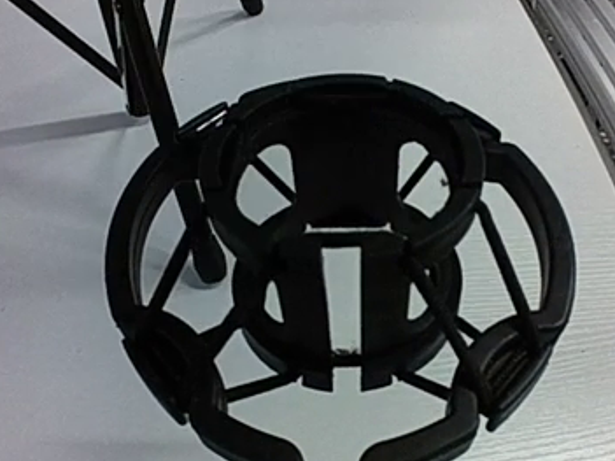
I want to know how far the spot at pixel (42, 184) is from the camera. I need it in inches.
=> 15.8 inches
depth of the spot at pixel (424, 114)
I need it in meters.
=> 0.136 meters
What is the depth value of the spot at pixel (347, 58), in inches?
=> 18.5 inches
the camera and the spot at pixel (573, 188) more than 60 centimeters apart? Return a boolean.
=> false
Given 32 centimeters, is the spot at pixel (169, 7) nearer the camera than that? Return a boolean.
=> false
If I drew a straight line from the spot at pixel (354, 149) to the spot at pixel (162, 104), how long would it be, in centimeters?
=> 17.9 centimeters
